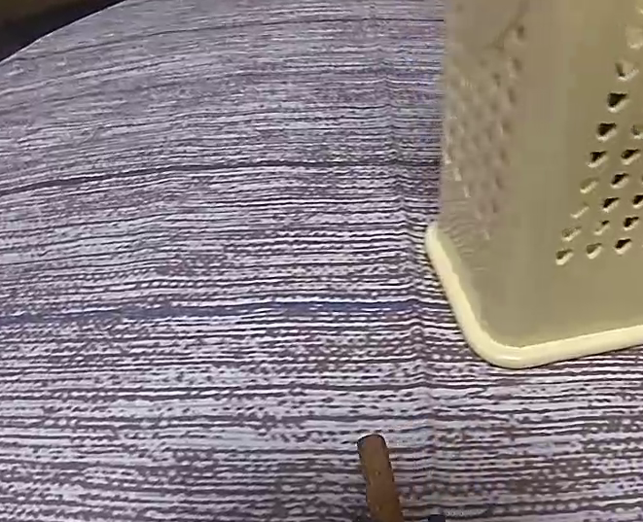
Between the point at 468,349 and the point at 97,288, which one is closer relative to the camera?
the point at 468,349

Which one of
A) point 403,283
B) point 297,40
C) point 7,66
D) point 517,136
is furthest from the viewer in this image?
point 7,66

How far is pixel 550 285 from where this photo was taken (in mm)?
137

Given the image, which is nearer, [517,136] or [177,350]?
[517,136]

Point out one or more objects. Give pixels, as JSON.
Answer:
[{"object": "brown chopstick", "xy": [387, 508]}]

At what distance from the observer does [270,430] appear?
14.4 centimetres

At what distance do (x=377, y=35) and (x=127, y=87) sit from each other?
0.140 m

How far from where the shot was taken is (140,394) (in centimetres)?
15.5

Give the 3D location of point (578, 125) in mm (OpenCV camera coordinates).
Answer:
(47, -27, 104)

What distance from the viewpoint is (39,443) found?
0.475ft

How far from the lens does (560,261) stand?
13.3 cm

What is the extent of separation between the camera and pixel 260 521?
0.413 ft

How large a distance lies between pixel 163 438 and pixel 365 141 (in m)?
0.145

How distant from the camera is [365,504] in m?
0.127

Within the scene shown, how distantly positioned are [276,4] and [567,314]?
320mm

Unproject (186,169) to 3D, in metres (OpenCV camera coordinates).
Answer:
(-0.054, -0.038, 0.233)

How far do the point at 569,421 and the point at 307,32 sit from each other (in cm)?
27.4

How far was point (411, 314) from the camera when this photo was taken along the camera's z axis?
0.170m
